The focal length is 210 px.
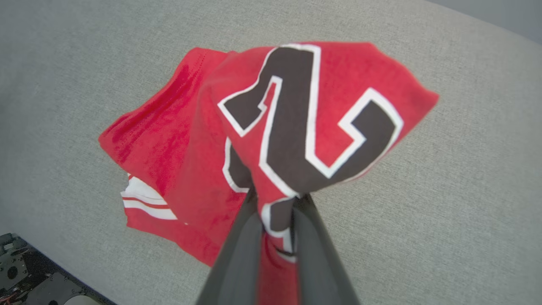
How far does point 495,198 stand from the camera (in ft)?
0.645

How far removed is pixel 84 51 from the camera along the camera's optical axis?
254mm

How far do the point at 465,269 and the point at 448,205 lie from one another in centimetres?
5.9

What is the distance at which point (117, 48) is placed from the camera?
0.251 m

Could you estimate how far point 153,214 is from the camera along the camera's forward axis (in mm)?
177

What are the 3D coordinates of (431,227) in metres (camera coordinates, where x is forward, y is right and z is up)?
(0.190, 0.152, -0.071)

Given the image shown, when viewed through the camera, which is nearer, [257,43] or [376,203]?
[376,203]

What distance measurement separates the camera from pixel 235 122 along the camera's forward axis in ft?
0.274

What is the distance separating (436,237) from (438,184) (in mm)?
50

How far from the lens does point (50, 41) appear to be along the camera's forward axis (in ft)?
0.862

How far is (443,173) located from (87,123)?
384 millimetres

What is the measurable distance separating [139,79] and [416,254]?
0.340m

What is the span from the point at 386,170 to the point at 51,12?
48.8 centimetres

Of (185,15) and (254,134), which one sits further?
(185,15)

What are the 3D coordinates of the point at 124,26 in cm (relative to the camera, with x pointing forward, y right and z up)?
(25.9, -18.5, 16.0)

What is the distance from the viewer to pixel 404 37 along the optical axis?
24.9 centimetres

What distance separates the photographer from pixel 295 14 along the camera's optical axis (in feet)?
0.850

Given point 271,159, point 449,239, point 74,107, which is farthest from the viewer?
point 74,107

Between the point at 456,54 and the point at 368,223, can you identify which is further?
the point at 456,54

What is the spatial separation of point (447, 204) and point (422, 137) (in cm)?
6.9

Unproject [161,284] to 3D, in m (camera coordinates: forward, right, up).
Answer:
(0.198, -0.104, -0.129)

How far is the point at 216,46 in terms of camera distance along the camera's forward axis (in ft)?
0.801

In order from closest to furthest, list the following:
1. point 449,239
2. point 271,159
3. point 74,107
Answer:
point 271,159
point 449,239
point 74,107
